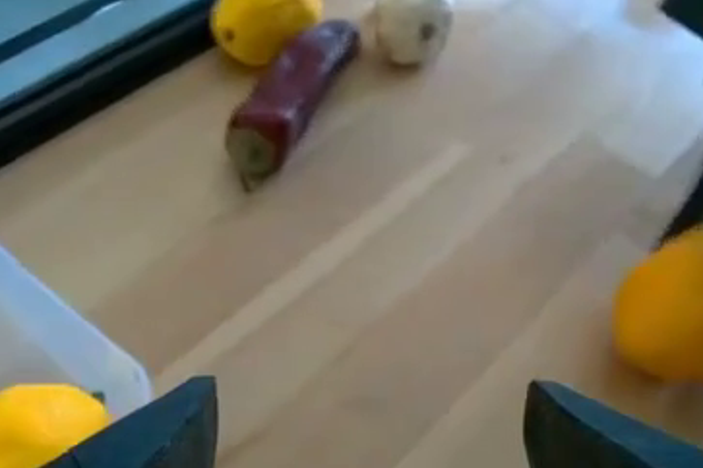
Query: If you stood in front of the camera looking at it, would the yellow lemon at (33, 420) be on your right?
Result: yes
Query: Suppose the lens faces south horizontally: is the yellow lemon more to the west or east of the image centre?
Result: east
